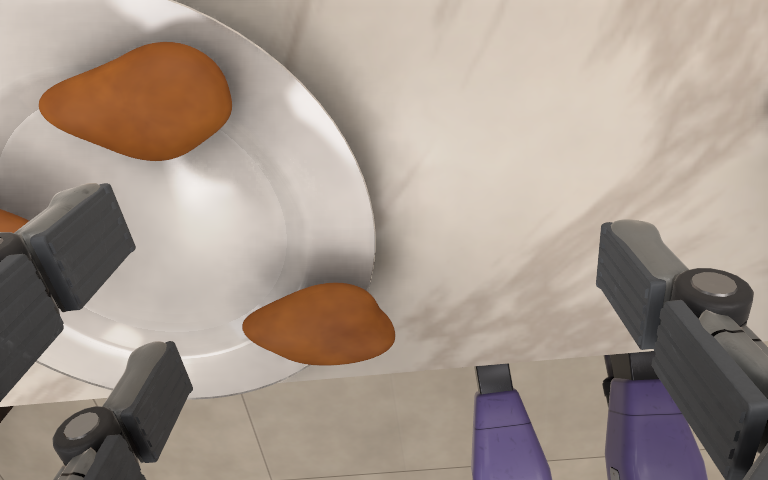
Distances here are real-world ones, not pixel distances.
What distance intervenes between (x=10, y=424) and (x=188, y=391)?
1778 mm

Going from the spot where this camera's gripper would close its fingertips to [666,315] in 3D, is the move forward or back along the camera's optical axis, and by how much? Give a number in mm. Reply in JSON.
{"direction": "back", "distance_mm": 43}

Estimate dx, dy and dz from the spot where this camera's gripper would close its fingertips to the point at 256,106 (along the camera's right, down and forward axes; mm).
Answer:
(-61, -78, 117)

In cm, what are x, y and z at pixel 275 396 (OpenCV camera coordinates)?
(-30.2, 43.6, 147.6)

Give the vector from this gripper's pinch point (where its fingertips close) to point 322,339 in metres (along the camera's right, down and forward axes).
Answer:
(-0.031, 0.047, 0.148)

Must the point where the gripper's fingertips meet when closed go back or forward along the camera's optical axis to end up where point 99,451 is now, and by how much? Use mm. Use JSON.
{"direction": "back", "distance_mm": 23}

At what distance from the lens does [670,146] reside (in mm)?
312

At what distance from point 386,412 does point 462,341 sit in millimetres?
1194

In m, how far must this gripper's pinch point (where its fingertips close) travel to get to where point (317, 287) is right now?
0.154

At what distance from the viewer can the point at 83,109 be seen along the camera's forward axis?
0.239 m

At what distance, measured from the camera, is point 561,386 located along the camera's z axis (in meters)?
1.448

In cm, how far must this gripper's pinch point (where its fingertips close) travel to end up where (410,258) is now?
19.8

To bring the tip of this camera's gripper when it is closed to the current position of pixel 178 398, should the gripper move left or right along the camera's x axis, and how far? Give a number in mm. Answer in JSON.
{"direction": "left", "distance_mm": 60}

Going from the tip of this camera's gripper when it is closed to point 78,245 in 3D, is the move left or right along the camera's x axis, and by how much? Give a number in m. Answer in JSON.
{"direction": "left", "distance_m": 0.068}

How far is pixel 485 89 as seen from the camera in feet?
0.973

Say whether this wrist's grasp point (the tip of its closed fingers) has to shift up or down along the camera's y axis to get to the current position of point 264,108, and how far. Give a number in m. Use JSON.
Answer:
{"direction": "up", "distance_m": 0.077}

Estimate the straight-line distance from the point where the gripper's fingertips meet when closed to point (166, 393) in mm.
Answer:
71

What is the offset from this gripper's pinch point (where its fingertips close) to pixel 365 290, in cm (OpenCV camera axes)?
(-0.7, 1.9, 15.3)

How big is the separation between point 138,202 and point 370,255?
0.141 meters

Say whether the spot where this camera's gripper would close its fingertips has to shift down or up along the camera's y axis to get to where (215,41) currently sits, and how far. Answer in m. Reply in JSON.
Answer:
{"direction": "up", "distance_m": 0.104}
